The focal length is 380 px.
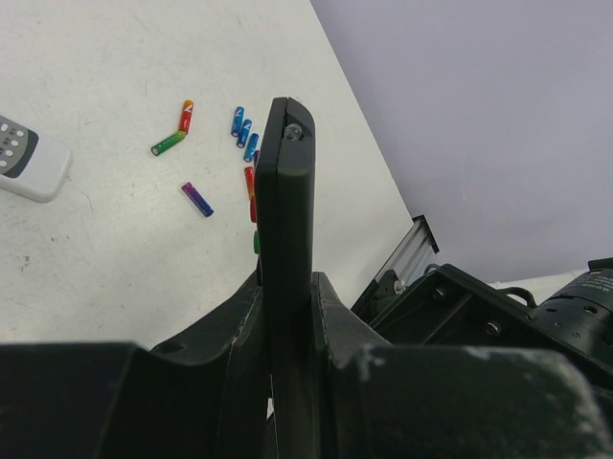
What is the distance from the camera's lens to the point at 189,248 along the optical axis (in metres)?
0.40

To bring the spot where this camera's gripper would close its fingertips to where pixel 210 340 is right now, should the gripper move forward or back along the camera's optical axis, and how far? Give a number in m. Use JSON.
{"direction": "back", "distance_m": 0.071}

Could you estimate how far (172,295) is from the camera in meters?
0.37

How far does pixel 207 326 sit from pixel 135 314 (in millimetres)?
289

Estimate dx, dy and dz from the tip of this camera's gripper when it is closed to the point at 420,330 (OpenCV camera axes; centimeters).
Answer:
(6.0, 2.9, 2.8)

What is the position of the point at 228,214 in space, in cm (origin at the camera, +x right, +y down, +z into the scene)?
(-8.9, -2.2, 44.3)

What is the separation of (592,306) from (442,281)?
9.1 cm

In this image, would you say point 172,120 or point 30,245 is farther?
point 172,120

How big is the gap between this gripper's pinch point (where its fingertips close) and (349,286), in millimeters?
442

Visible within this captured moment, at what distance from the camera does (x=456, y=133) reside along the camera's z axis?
0.71 meters

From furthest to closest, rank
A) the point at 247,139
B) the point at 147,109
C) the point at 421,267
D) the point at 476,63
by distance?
the point at 421,267 → the point at 476,63 → the point at 247,139 → the point at 147,109

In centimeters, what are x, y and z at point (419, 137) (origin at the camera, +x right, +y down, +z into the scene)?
(22.8, -19.2, 74.7)

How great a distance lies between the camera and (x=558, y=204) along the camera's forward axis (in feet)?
2.20

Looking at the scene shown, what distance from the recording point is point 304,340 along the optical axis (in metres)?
0.08

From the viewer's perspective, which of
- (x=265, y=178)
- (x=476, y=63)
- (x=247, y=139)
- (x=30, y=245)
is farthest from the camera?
(x=476, y=63)

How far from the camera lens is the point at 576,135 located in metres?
0.61

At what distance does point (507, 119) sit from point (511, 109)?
0.02m

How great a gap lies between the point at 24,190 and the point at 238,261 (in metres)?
0.22

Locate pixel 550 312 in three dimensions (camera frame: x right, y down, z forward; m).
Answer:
(0.132, 0.042, 0.200)

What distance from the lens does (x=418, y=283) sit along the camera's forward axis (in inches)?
7.43

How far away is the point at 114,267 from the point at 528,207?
27.46 inches

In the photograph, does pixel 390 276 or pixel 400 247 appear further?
pixel 400 247

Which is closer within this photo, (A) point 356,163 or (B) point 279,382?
(B) point 279,382

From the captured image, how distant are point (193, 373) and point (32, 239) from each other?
327 millimetres

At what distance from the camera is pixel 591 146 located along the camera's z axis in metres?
0.61

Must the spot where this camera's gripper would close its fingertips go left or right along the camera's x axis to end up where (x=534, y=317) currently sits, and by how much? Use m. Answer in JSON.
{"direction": "right", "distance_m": 0.104}

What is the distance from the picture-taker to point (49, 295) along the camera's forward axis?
0.29 m
